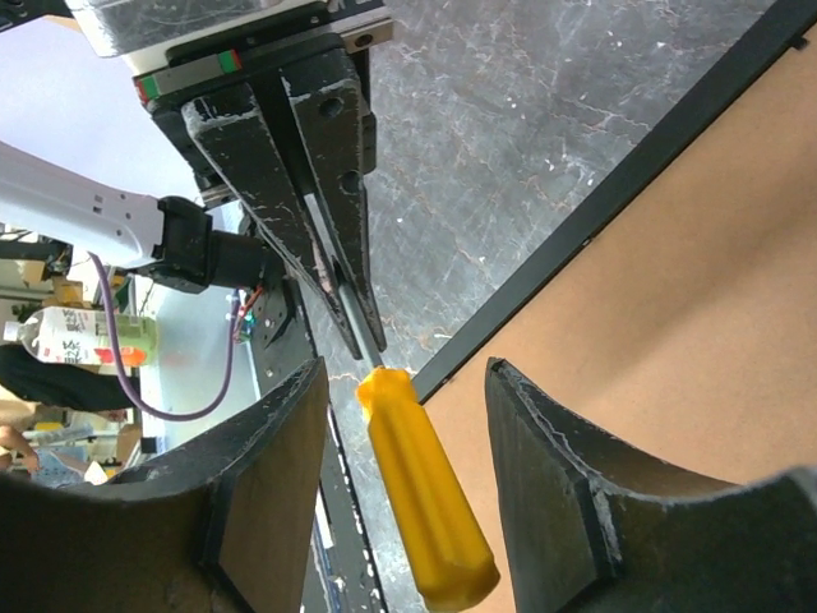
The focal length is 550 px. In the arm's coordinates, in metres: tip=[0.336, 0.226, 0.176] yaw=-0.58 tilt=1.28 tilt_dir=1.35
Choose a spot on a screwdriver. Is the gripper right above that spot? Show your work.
Screwdriver: pixel (449, 556)
Going straight down, the gripper lands at: (663, 394)
Gap right in the image ≈ 0.027 m, ignoring height (the point only appears left of the landing spot because of the viewpoint)
Gap up in the image ≈ -0.041 m
Image right, in the arm's axes = (cos(yaw), sin(yaw)) = (cos(-0.58), sin(-0.58)) = (0.836, -0.548)
Image up, in the arm's axes = (-sin(yaw), cos(yaw)) = (0.548, 0.836)
Move = gap right * image right + gap up * image up = 0.027 * (0.836, -0.548) + (-0.041) * (0.548, 0.836) = (0.000, -0.049) m
Target = tip + move = (0.336, 0.226) + (0.000, -0.049) = (0.336, 0.177) m
Length of the move = sqrt(0.000^2 + (-0.049)^2) = 0.049 m
Lined up (within 0.02 m)? 0.049 >= 0.02, so no
